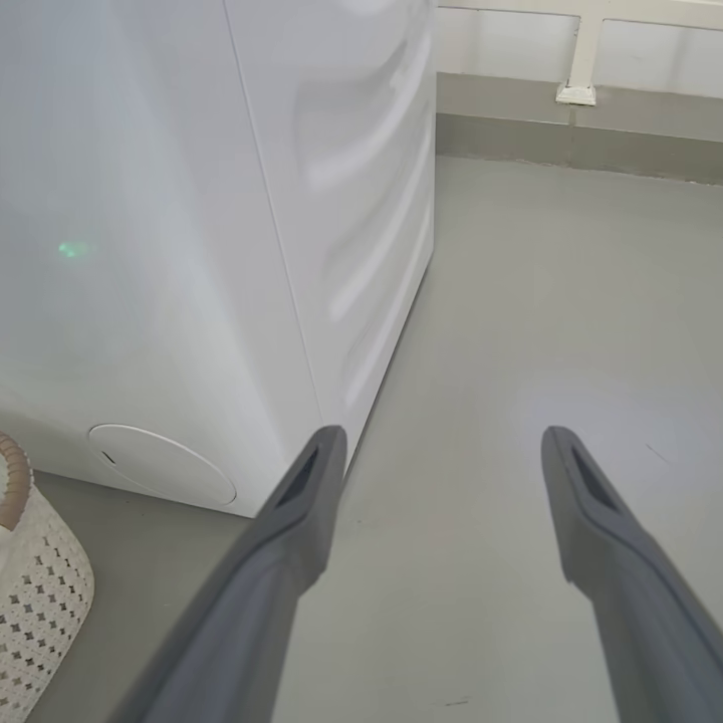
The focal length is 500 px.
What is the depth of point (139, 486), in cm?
38.2
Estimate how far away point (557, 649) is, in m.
0.339
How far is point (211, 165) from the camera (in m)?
0.177
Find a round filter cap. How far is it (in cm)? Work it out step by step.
Pixel: (162, 463)
Endpoints: (89, 445), (235, 487)
Size in pixels = sqrt((235 - 89)^2 + (487 - 445)^2) = 152 px
Actual size: about 10.7 cm
Distance from the camera = focal length * actual size / size in pixels = 500 * 10.7 / 152 = 35.2 cm
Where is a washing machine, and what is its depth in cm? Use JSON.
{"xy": [86, 201], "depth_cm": 18.4}
